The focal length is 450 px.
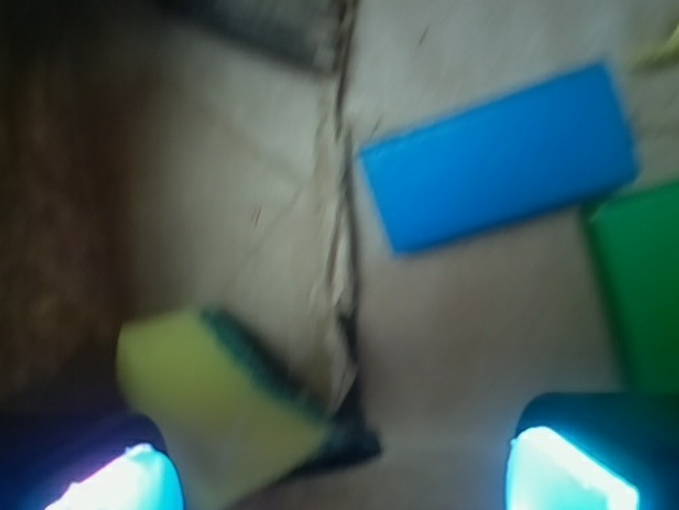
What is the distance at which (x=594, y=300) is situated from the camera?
0.119m

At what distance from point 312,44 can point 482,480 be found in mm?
136

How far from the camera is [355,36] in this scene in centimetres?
12.1

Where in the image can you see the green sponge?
(226, 405)

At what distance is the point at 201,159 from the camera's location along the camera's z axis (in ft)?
0.447

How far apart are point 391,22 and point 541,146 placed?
0.050m

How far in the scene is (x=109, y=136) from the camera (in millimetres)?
141

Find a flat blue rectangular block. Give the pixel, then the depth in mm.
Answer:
[500,155], 108 mm

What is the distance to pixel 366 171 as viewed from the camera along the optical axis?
0.115 m

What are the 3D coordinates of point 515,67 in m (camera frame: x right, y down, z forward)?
(0.044, -0.046, 0.113)

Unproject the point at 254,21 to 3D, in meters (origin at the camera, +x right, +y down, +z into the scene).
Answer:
(-0.023, -0.064, 0.123)

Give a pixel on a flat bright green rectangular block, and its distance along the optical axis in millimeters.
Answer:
[672, 283], 106 millimeters

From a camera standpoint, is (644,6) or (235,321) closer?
(644,6)

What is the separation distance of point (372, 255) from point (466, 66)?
5.5 centimetres

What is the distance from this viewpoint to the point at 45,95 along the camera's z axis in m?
0.135

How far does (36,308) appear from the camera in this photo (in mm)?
131

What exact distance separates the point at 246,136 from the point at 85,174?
0.058 metres

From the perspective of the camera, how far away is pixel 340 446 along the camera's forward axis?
14.2 centimetres
